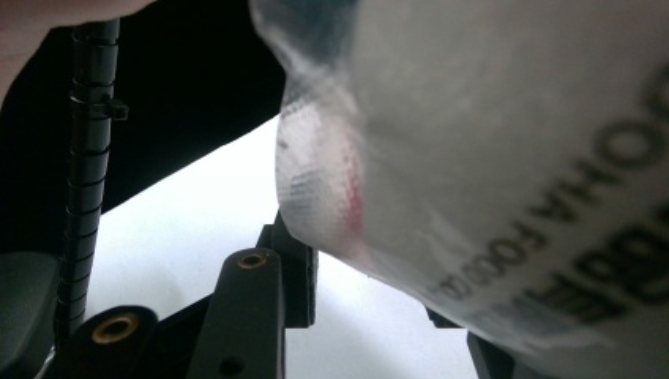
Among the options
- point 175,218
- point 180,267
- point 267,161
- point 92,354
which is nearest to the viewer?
point 92,354

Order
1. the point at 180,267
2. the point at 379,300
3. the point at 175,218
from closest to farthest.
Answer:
the point at 379,300 < the point at 180,267 < the point at 175,218

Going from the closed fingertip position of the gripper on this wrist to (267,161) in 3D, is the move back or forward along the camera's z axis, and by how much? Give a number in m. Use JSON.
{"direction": "forward", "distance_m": 0.244}

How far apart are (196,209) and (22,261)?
5.60 inches

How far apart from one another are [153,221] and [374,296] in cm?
22.6

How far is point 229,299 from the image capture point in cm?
6.8

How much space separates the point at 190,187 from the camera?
0.35 meters

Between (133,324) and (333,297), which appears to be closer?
(133,324)

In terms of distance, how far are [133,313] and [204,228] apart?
251mm

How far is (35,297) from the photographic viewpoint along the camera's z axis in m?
0.17

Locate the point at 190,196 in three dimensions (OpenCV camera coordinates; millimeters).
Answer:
(-142, 6, 341)

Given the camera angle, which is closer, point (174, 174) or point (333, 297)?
point (333, 297)

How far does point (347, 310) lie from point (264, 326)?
17.4cm

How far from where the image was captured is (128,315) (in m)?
0.07

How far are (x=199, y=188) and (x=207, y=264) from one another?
9.9 cm

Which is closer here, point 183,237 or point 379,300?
point 379,300

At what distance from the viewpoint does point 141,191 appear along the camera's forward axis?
366mm

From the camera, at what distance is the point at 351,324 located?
8.57 inches

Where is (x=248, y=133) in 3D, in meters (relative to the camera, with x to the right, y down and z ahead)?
(-0.100, -0.067, 0.404)

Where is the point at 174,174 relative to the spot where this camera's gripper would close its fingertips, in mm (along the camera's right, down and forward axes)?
(-183, -26, 262)

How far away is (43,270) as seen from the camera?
188 mm

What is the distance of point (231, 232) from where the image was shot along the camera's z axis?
29.6cm

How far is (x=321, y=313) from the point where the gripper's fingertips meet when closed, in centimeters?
13.7

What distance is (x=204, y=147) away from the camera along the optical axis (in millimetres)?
403

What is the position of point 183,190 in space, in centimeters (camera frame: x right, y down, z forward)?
(-15.3, 0.0, 35.1)

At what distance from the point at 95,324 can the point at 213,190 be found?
0.942ft
